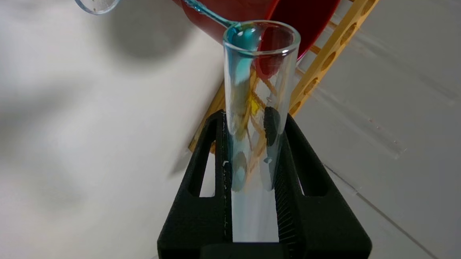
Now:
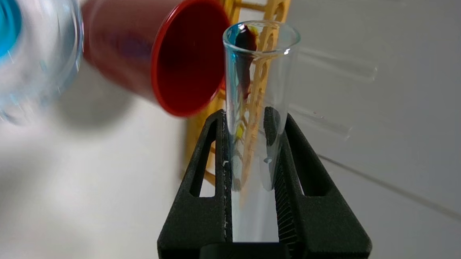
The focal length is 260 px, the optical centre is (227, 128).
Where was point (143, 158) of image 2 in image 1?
[165, 112]
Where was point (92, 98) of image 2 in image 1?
[147, 23]
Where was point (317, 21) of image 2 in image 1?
[372, 30]
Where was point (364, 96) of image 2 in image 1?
[393, 121]
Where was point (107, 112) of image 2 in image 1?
[154, 46]
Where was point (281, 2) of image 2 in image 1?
out of view
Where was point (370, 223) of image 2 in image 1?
hidden
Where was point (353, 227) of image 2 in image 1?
on the gripper
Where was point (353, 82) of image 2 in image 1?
[387, 104]
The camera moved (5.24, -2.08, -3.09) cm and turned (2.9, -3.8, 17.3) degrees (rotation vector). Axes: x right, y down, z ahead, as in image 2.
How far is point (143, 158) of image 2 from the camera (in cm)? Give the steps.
In image 1: (165, 112)
Lens distortion: small
With the camera's turn undone = (165, 112) rotated by (-2.9, 3.8, -17.3) degrees = (183, 141)
Disparity in x = 183 − 143 = 40 px
Pixels from centre = 183 − 227 = -44 px
Depth = (focal length × move right − pixels from centre × move ahead) / disparity = (260 × 5.24 − (-44) × (-3.09)) / 40 = (1362.4 − 135.96) / 40 = 1226.44 / 40 = 30.7 cm
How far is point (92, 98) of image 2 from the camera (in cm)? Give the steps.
In image 1: (147, 23)
Lens distortion: small
With the camera's turn undone = (147, 23) rotated by (-2.9, 3.8, -17.3) degrees = (142, 65)
Disparity in x = 142 − 92 = 50 px
Pixels from centre = 142 − 227 = -85 px
Depth = (focal length × move right − pixels from centre × move ahead) / disparity = (260 × 5.24 − (-85) × (-3.09)) / 50 = (1362.4 − 262.65) / 50 = 1099.75 / 50 = 22.0 cm
